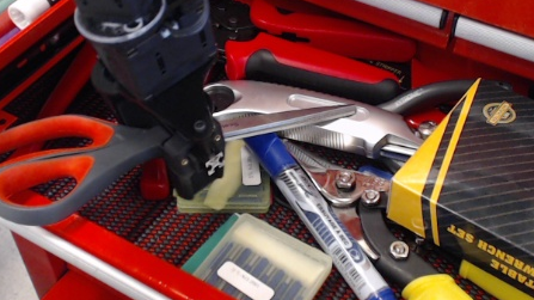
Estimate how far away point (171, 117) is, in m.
0.332
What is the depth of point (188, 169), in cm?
34.9
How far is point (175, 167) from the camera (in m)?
0.345
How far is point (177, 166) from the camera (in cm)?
34.4
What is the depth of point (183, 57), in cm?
33.9
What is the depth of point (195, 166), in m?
0.352
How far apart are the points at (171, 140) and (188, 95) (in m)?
0.023
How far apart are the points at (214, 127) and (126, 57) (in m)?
0.055
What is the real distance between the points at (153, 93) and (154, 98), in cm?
0.2
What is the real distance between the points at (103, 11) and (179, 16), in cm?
3.4
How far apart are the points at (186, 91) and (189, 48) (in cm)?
2.0
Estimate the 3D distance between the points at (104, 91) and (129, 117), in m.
0.025
